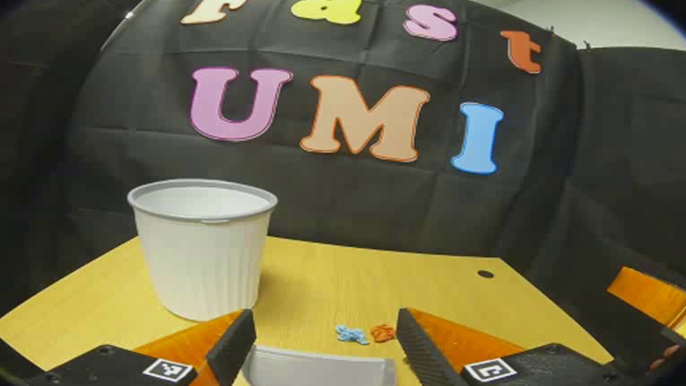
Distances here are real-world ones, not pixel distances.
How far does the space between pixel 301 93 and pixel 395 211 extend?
0.40 meters

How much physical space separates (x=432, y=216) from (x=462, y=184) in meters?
0.12

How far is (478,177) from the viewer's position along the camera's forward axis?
2.268 ft

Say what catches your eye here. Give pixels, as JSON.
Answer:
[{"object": "blue scrap", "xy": [350, 334]}, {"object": "white bin", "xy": [203, 247]}]

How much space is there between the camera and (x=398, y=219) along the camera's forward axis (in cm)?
69.0

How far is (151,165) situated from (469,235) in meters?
0.87

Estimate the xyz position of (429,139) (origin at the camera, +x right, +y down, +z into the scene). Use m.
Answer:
(0.215, -0.151, 0.675)

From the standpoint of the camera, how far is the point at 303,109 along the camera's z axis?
647 millimetres

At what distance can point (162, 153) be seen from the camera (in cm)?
62.2

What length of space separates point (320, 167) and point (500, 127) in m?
0.51

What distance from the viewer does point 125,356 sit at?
5.8 cm

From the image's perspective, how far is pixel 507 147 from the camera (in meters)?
0.69

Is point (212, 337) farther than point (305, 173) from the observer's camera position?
No

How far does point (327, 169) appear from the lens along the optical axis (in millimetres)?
665

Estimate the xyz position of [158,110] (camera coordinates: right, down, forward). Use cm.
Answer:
(-48.6, -25.2, 60.9)

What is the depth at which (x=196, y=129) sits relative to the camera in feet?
2.05

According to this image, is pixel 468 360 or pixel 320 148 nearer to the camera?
pixel 468 360

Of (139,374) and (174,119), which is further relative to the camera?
(174,119)
